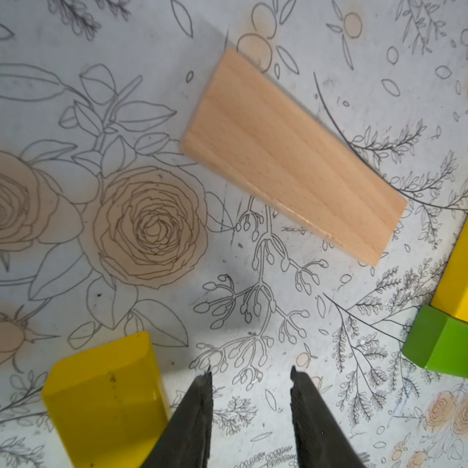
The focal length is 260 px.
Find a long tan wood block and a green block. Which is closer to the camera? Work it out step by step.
Long tan wood block: at (252, 135), depth ≈ 8.0 cm
Green block: at (449, 346), depth ≈ 14.4 cm
Depths: 8.0 < 14.4
Closer to the camera: long tan wood block
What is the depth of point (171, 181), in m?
0.088
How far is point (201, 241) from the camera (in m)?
0.096
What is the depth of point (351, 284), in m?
0.128
